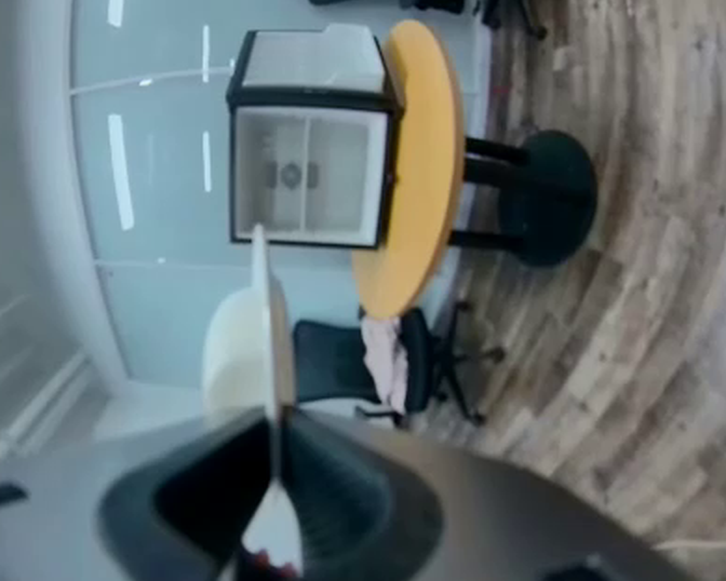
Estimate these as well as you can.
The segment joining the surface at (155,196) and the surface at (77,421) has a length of 6.5 feet.
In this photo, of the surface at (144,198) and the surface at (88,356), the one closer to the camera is the surface at (144,198).
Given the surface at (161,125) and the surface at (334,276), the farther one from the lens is the surface at (334,276).
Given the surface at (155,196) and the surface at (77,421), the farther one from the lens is the surface at (77,421).
